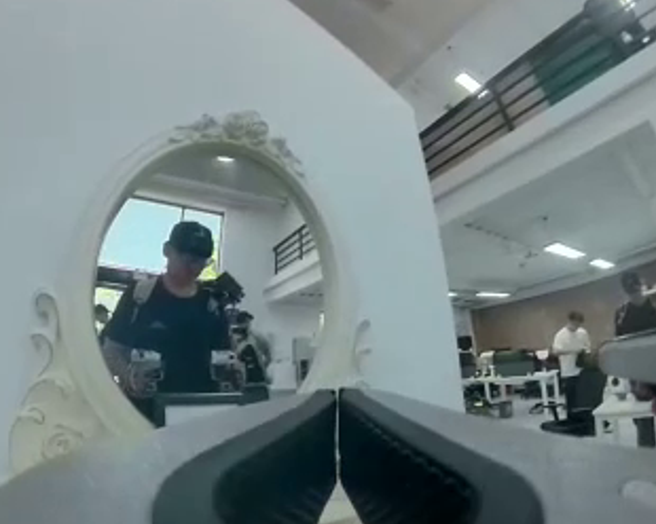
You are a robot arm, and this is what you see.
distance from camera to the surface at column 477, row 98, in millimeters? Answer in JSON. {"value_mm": 3146}
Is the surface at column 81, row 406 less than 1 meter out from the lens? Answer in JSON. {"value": true}
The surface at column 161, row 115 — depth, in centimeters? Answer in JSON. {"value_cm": 58.5}
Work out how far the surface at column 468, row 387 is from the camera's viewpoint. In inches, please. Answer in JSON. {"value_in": 225.3}
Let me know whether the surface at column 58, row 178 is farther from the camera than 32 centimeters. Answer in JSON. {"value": true}
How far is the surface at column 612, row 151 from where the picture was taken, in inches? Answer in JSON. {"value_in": 82.2}
